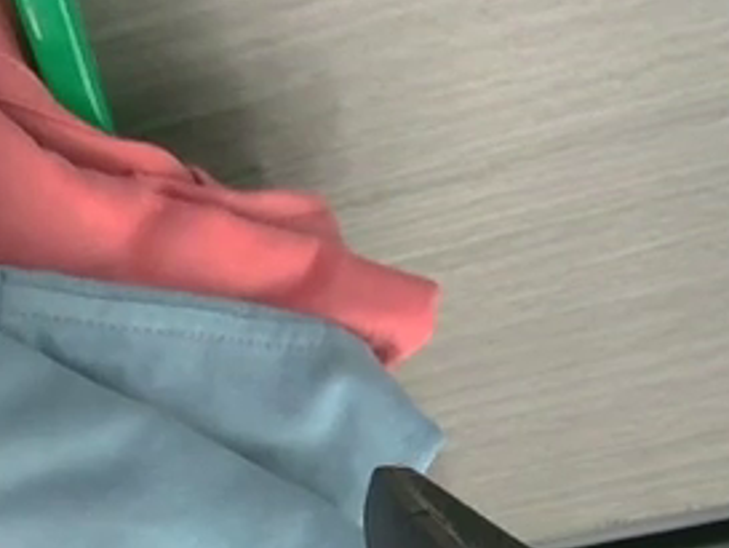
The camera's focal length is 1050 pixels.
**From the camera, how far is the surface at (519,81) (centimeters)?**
32cm

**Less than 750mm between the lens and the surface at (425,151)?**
Yep

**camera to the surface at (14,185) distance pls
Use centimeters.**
21cm

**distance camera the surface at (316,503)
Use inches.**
9in

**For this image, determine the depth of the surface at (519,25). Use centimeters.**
31cm

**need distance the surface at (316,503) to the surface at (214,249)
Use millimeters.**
60mm

